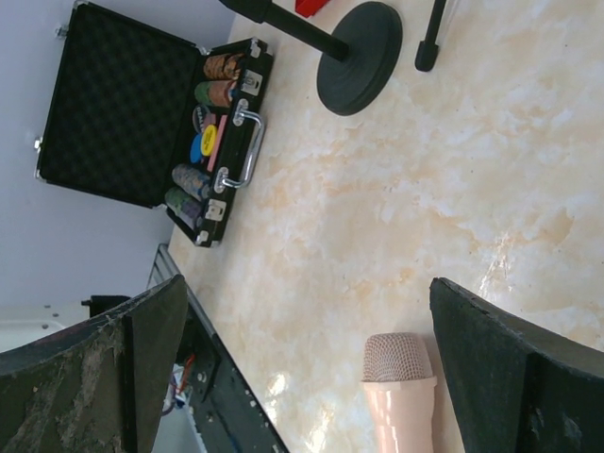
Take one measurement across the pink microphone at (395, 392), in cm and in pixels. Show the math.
True size ≈ 4.3 cm
Edge pixels: (365, 392), (434, 392)
Apparent size = 434 − 365 = 69 px
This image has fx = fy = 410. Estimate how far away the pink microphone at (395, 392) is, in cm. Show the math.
Distance from the camera = focal length × true size ÷ apparent size = 410 × 4.3 ÷ 69 = 25.6 cm
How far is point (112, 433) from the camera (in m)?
0.09
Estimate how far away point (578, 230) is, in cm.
21.9
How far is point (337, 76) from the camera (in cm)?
40.3
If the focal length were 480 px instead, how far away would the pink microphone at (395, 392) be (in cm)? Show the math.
Distance from the camera = focal length × true size ÷ apparent size = 480 × 4.3 ÷ 69 = 29.9 cm
